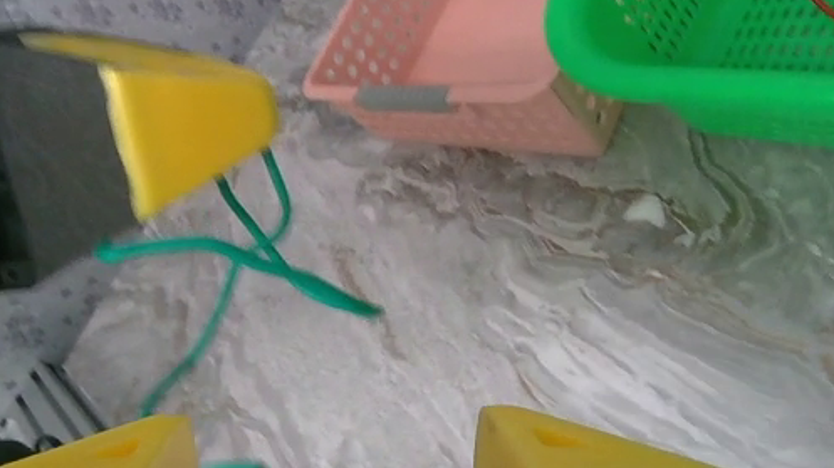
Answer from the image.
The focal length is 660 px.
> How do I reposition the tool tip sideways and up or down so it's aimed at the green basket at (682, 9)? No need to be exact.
19 cm right / 1 cm up
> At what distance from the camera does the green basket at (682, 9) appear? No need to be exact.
about 36 cm
